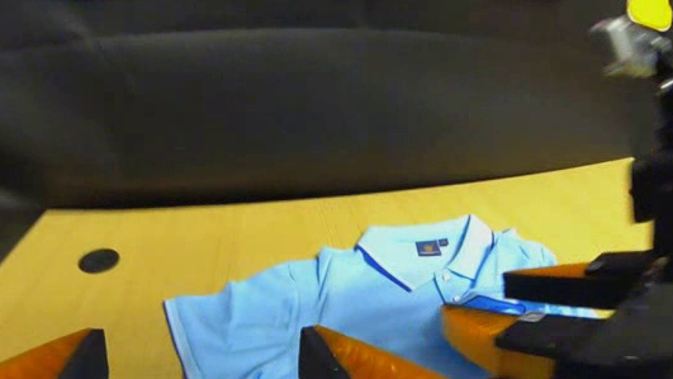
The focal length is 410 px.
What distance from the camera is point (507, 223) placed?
524mm

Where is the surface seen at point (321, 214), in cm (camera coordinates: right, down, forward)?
(-2.0, 3.8, 54.6)

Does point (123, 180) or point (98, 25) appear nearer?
point (98, 25)

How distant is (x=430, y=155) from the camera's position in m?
0.55

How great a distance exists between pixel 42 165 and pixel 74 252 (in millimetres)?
137

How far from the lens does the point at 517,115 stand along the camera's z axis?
53.4 cm

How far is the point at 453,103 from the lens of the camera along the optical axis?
495 mm

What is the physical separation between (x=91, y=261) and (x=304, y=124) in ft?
1.05

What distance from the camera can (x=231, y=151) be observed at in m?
0.48

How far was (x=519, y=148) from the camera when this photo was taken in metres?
0.58

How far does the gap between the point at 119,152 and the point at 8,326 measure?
0.27 m

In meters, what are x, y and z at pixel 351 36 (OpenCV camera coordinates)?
(0.024, -0.180, 0.403)

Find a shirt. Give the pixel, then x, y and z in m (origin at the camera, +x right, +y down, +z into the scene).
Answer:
(370, 295), at (0.041, 0.124, 0.409)

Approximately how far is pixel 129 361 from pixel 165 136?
0.948 feet

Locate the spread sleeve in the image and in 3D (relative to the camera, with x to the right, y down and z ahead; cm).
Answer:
(237, 340), at (-8.1, 16.0, 34.4)

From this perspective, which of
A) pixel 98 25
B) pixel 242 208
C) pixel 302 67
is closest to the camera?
pixel 98 25

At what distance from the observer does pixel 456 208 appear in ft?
1.84

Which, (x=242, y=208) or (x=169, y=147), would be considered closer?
(x=169, y=147)

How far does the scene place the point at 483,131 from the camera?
1.769ft
